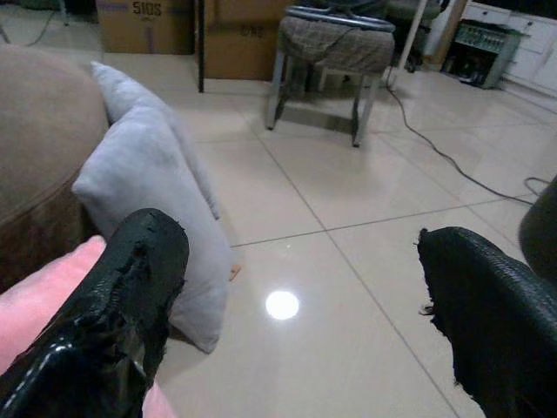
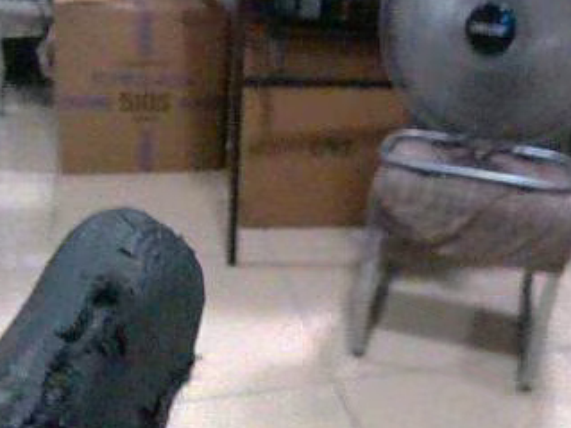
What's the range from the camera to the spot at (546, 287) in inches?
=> Around 51.8in
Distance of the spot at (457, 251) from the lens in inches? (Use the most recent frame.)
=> Around 52.7in
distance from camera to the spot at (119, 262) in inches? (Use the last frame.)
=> Around 3.4in
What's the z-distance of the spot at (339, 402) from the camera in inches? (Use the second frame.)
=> Around 54.5in
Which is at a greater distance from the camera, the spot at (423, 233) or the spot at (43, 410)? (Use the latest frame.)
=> The spot at (423, 233)
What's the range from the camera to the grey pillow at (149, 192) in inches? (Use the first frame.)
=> Around 19.9in
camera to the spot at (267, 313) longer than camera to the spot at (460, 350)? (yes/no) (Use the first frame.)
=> Yes
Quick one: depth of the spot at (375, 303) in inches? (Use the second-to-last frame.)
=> Around 32.3in
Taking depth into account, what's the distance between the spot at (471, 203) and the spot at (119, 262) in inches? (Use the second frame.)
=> Around 50.0in
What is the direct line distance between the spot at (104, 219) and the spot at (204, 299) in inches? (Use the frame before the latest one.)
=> Around 9.7in
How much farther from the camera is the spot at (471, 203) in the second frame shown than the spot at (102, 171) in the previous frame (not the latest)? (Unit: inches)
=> 33.3in
